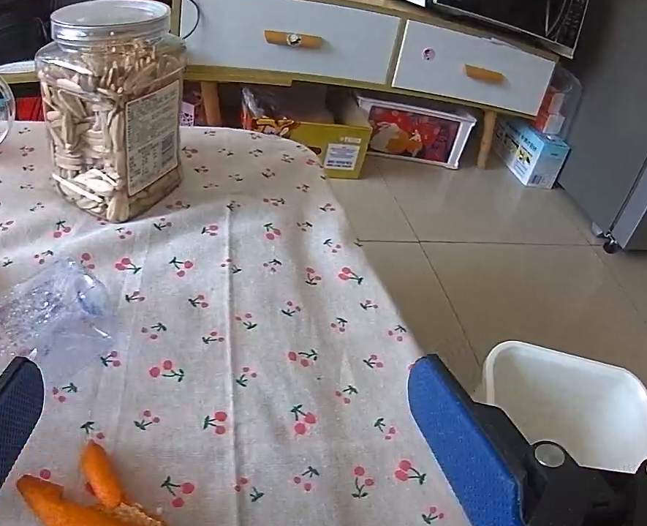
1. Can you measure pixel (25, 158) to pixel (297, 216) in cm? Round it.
25 cm
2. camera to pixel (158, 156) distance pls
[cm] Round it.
31 cm
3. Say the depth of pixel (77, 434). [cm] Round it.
19 cm
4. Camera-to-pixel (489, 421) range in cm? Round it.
9 cm
